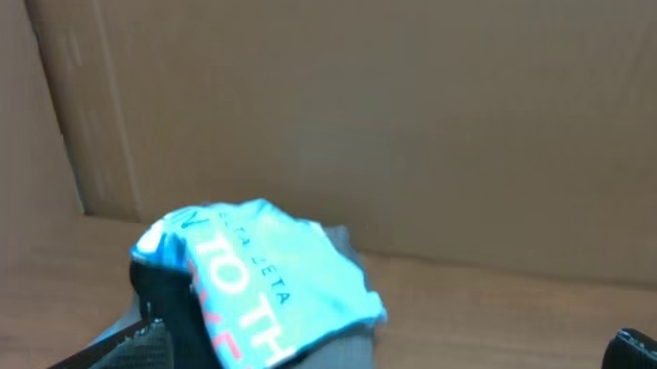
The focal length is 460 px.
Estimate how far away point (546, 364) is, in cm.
56.6
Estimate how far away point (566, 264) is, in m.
0.710
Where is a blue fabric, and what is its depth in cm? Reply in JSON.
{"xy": [282, 293], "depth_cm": 45.7}
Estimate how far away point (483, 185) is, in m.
0.649
